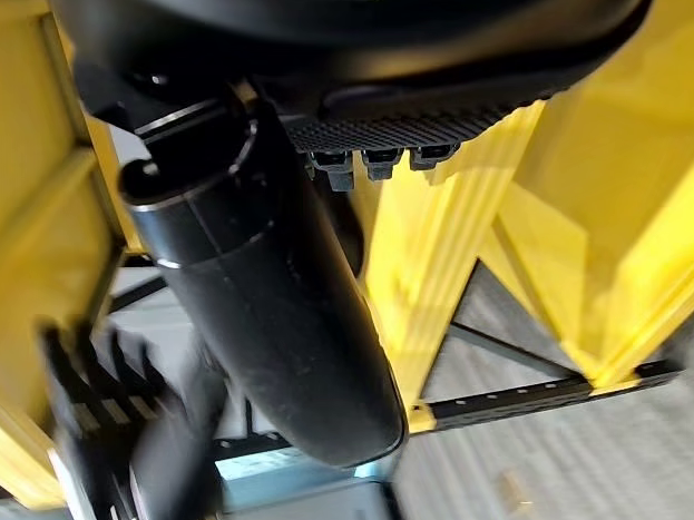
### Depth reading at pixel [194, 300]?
Its depth is about 62 mm.

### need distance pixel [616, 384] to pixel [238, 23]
approx 679 mm

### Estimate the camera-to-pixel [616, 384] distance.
Somewhere near 517 mm.

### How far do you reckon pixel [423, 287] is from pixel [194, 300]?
Just about 269 mm.

